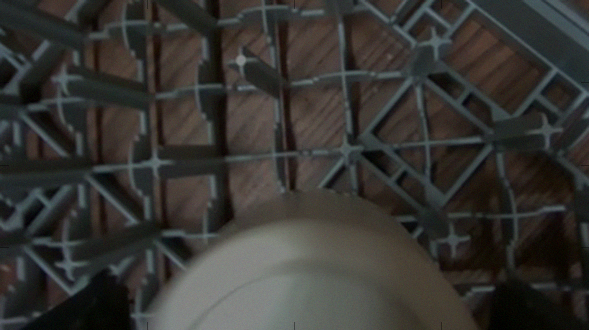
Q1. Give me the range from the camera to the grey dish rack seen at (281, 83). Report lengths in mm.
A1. 277 mm.

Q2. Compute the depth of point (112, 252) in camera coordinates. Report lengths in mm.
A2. 255 mm.

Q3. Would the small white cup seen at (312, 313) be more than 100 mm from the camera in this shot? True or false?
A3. False.

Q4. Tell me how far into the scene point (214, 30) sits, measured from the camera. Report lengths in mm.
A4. 286 mm.

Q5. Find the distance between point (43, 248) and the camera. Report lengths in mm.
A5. 304 mm.

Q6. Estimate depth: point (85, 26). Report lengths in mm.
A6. 296 mm.

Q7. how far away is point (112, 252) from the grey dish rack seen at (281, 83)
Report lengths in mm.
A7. 117 mm.

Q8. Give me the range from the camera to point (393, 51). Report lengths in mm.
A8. 271 mm.

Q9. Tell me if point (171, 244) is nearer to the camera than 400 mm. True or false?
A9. True.

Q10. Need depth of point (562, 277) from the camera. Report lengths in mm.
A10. 262 mm.

